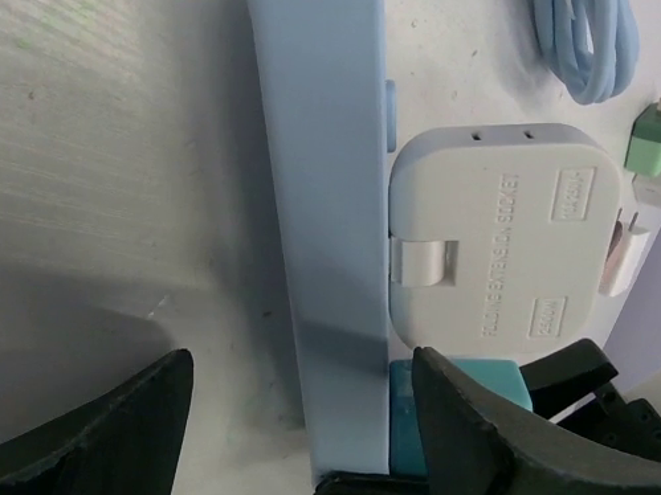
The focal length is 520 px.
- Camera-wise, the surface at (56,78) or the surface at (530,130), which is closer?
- The surface at (56,78)
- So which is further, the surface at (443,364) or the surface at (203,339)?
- The surface at (203,339)
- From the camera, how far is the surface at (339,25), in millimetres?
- Approx. 106 millimetres
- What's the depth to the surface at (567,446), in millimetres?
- Approx. 79 millimetres
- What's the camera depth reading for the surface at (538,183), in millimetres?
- Approx. 132 millimetres
